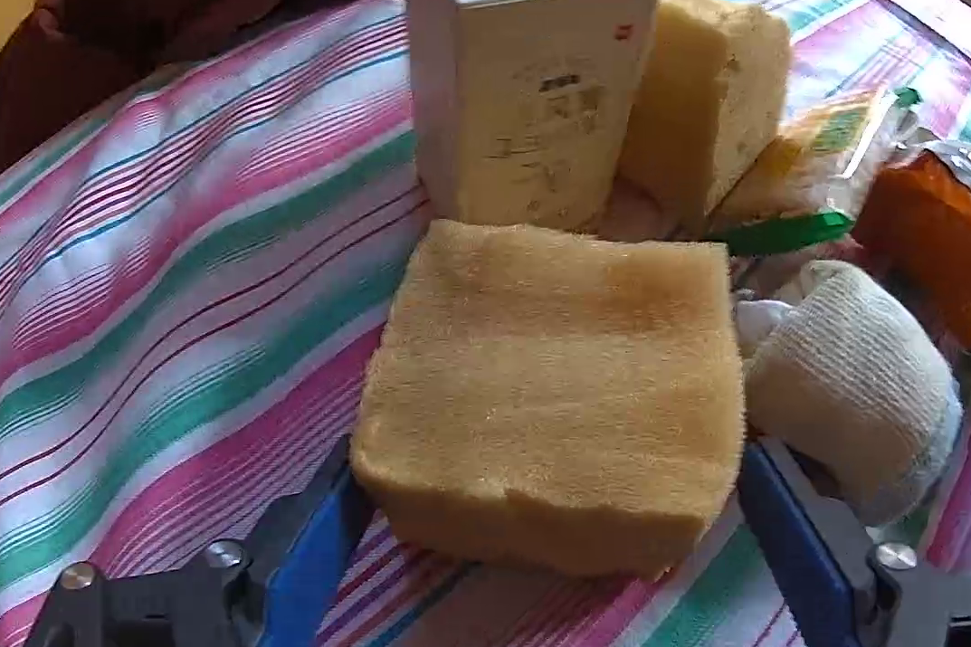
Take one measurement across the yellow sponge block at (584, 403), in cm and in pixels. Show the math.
Physical size: about 7.1 cm
Edges: (366, 382), (743, 419)
Apparent size = sqrt((743 - 366)^2 + (419 - 382)^2) = 379 px
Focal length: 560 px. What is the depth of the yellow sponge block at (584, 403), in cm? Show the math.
Distance = focal length * physical size / apparent size = 560 * 7.1 / 379 = 10.5 cm
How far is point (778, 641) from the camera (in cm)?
12.0
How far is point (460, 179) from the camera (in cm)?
14.5
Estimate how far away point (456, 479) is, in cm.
9.2
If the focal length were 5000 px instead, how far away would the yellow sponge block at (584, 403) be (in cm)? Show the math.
Distance = focal length * physical size / apparent size = 5000 * 7.1 / 379 = 93.7 cm
